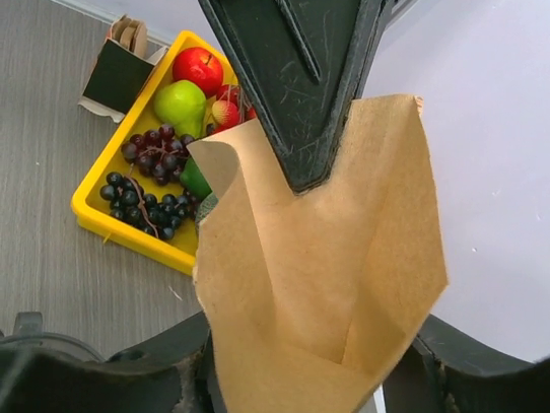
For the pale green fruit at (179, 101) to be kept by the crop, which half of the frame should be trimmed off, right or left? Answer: right
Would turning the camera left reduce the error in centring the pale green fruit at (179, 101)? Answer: yes
